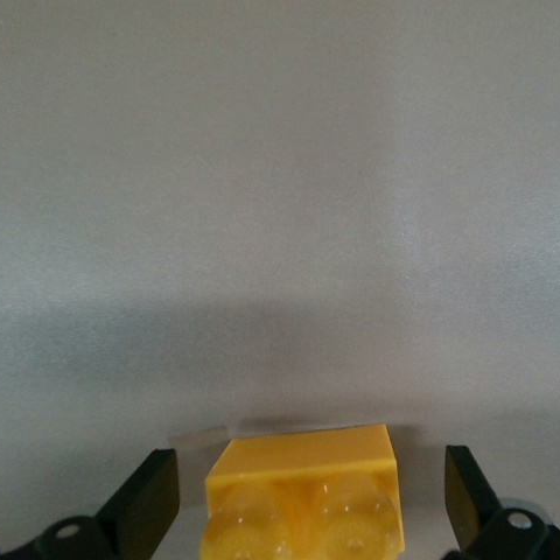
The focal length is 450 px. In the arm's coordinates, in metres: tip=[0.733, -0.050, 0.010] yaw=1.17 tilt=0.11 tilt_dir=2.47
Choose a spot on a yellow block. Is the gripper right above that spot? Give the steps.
Yellow block: pixel (310, 495)
Spot straight below the gripper: (313, 456)
Gap right in the picture: about 0.000 m
Gap up in the picture: about -0.008 m
Picture right, in the arm's axes = (cos(yaw), sin(yaw)) = (cos(1.17), sin(1.17)) = (0.390, 0.921)
Picture up, in the arm's axes = (-sin(yaw), cos(yaw)) = (-0.921, 0.390)
Move = gap right * picture right + gap up * picture up = 0.000 * (0.390, 0.921) + (-0.008) * (-0.921, 0.390) = (0.007, -0.003) m
Target = tip + move = (0.733, -0.050) + (0.007, -0.003) = (0.740, -0.053) m
Length of the move = sqrt(0.007^2 + (-0.003)^2) = 0.008 m
Lined up (within 0.02 m)? 0.008 < 0.02, so yes
